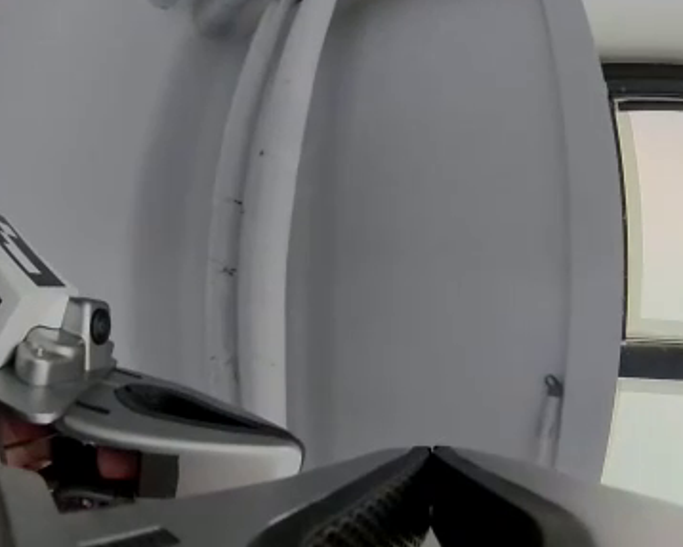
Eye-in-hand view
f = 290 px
I need to know: is the spot at pixel 382,488 nearer the camera than the spot at pixel 275,361 is? Answer: yes
Which one is farther, camera-wise: the spot at pixel 649,305 or the handle at 552,420? Reply in plain English. Answer: The spot at pixel 649,305.
I'd like to know which is nearer the camera: the spot at pixel 538,191 or the spot at pixel 577,241. Reply in plain English. Answer: The spot at pixel 577,241 is the nearer one.
what's the real distance the handle at 552,420 to the spot at pixel 588,69
Roughly is fine. Reply in plain English. Answer: Close to 71cm.
Could you estimate how far the spot at pixel 294,183 is from the camera? Roughly is fine. Reply in plain English. Answer: I'd say 64cm.
